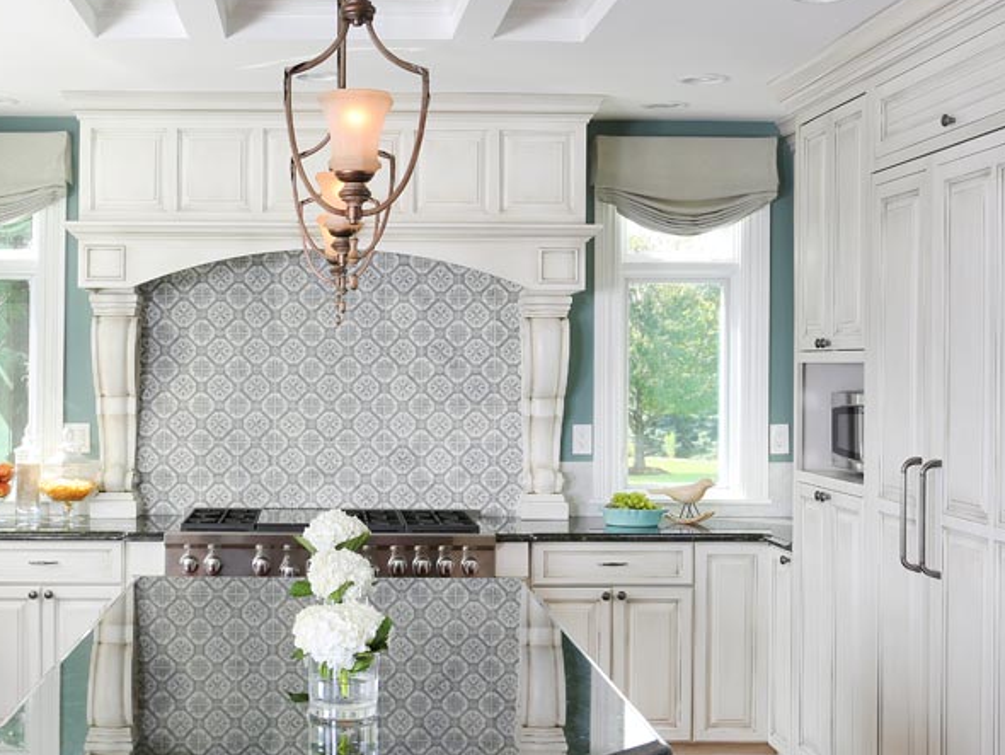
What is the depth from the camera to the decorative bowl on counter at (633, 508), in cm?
541.4
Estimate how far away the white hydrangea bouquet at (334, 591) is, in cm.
229.9
